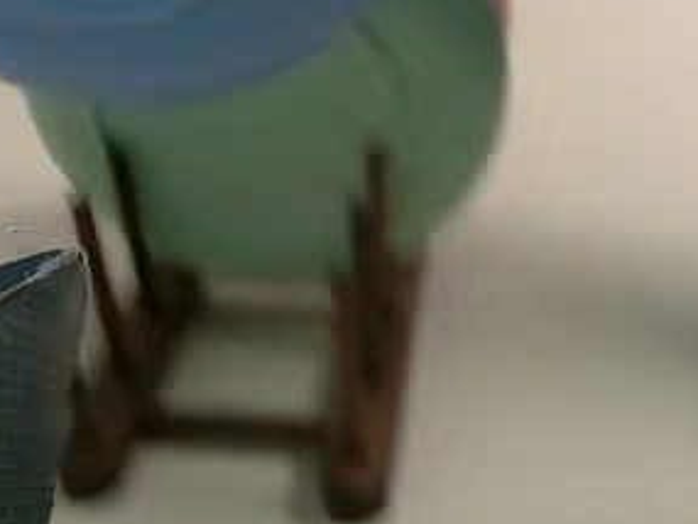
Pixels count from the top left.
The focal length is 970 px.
Checking pixel (143, 473) against pixel (6, 417), the one with less depth is pixel (6, 417).
Pixel (410, 299) has a depth from the camera of 39.7 cm.
Pixel (358, 226) has a depth from the camera of 36.1 cm.
In the real scene, pixel (6, 417) and pixel (358, 226) are separated by 28.4 cm, point to point.
Straight-line distance, pixel (336, 260) to pixel (143, 473): 10.8 cm.
The direct distance between pixel (410, 299) and pixel (150, 385) works out to 10.9 cm.
From the lens, pixel (336, 260) is about 38.1 cm away.
The depth at pixel (123, 378) is 36.4 cm.
